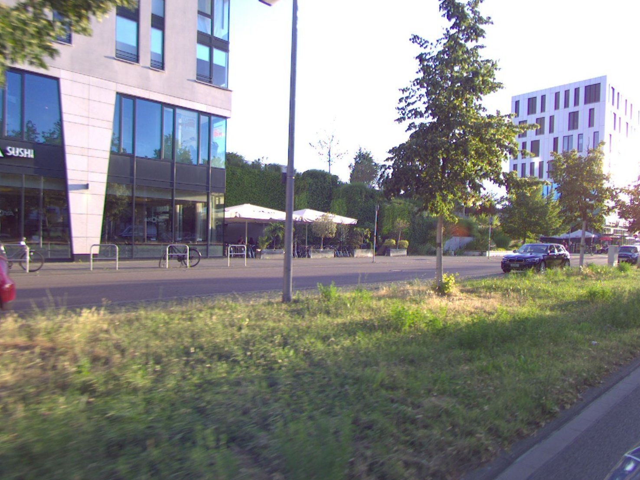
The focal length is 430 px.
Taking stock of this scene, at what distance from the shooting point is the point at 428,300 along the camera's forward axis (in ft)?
29.8

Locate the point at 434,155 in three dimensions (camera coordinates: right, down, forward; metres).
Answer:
(2.44, -1.74, 9.42)

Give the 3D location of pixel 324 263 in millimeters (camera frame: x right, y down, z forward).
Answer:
(212, 1103, 20914)

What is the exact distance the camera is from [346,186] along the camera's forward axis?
3883 centimetres

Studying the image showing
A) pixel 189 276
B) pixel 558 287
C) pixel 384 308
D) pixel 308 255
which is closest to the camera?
pixel 384 308

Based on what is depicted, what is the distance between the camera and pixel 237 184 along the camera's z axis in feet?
116

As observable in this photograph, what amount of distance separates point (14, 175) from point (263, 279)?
10.5 metres

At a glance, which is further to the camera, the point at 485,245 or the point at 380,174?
the point at 485,245

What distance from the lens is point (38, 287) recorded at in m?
10.1

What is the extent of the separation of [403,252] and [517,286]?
2062cm

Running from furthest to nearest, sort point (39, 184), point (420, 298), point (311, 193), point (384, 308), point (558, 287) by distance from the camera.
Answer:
point (311, 193) > point (39, 184) > point (558, 287) > point (420, 298) > point (384, 308)

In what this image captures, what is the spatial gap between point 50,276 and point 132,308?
6.05 m

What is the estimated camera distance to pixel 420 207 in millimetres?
10298

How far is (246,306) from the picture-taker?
7.29 metres

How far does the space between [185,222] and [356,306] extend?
726 inches

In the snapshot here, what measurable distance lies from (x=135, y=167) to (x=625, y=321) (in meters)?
17.5

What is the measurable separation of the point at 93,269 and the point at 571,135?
73887mm

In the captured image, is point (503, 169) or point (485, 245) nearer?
point (503, 169)

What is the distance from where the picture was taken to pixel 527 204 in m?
45.9

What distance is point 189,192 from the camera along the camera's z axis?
20680mm

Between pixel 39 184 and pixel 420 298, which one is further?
pixel 39 184

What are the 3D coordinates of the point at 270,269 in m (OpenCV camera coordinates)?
(-1.99, 1.12, 17.02)

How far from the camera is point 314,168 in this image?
140 feet
